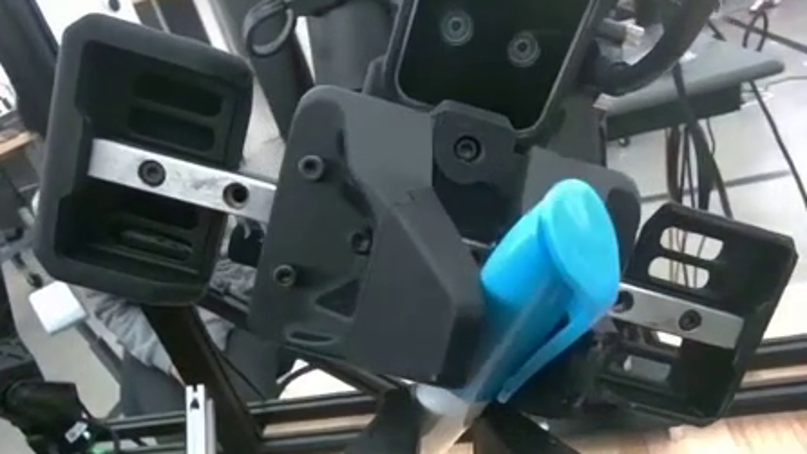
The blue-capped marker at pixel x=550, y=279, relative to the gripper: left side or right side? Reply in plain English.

To line up with the blue-capped marker at pixel x=550, y=279, the gripper must shift right.

